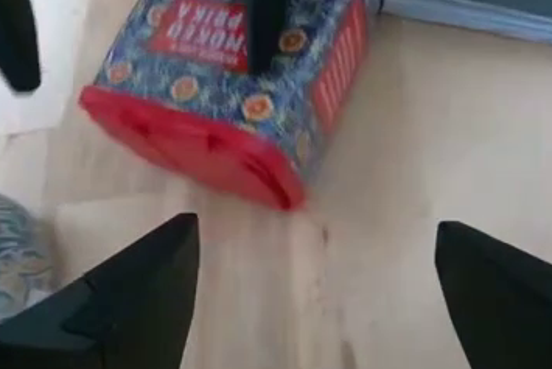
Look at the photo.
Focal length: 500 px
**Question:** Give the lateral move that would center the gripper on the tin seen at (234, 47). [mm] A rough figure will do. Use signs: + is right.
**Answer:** -22

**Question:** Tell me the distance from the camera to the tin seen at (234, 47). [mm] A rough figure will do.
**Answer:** 139

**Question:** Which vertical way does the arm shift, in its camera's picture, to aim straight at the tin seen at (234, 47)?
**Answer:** up

